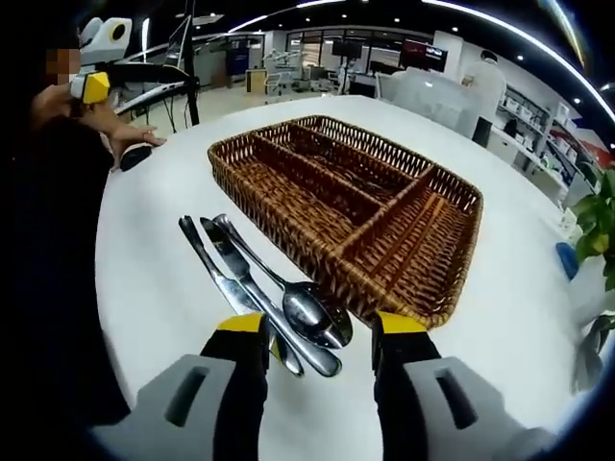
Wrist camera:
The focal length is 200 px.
**Question:** For this image, determine the depth of the point at 239,322.
**Answer:** Its depth is about 9.1 cm.

**Question:** Quick sanity check: the point at 175,245 more than 34 cm out from the camera?
**Answer:** No

**Question:** Estimate, in the real 3D scene, the distance from the point at 175,245 to the point at 327,75.
**Answer:** Estimated: 554.7 cm.

**Question:** What's the camera depth reading for the point at 327,75?
**Answer:** It's roughly 419.2 cm from the lens.

**Question:** For this image, is the camera closer to the point at 152,218 or not, when compared with the point at 418,284?
**Answer:** No

**Question:** Is the point at 405,277 in excess of 8.8 cm from the lens?
**Answer:** Yes

